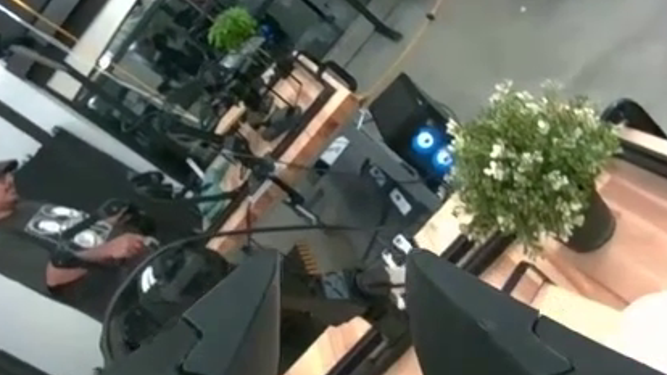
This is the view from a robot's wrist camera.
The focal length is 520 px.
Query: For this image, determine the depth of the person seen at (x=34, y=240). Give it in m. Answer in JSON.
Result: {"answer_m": 1.82}
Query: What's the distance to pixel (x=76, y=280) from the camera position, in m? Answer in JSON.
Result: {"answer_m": 1.81}
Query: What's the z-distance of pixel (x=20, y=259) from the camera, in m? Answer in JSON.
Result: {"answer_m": 1.81}
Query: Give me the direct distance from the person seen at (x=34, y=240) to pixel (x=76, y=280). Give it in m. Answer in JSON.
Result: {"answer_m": 0.21}
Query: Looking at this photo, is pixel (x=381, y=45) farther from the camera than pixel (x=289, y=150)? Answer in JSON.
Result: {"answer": true}
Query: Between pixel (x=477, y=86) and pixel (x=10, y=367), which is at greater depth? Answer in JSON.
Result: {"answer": "pixel (x=477, y=86)"}
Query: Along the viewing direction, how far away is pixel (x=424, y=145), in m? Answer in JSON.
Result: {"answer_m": 2.11}
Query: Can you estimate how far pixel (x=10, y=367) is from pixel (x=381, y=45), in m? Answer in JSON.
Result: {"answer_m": 4.09}
